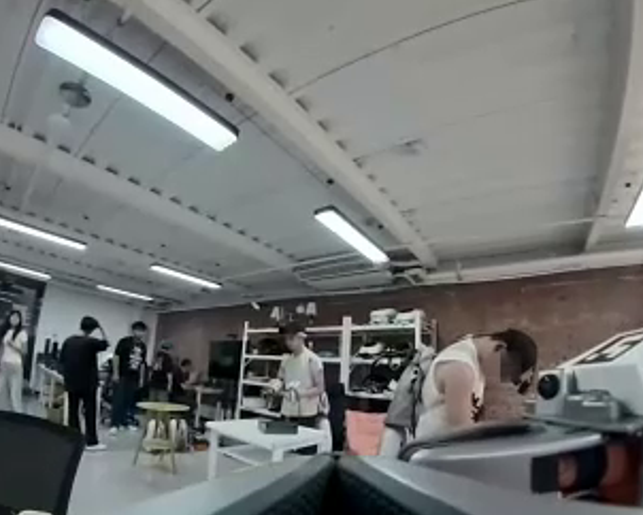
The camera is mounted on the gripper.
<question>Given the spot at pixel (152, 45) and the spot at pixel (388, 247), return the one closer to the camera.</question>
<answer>spot at pixel (152, 45)</answer>
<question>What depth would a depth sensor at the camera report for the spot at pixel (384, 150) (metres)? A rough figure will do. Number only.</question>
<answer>2.5</answer>
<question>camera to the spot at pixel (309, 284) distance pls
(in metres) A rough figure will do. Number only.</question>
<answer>4.7</answer>
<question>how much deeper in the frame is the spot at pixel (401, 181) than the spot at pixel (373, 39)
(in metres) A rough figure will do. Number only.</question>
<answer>1.2</answer>
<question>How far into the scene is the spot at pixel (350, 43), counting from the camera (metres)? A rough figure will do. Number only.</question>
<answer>1.6</answer>
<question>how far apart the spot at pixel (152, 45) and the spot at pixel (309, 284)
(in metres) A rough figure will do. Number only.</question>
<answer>3.6</answer>
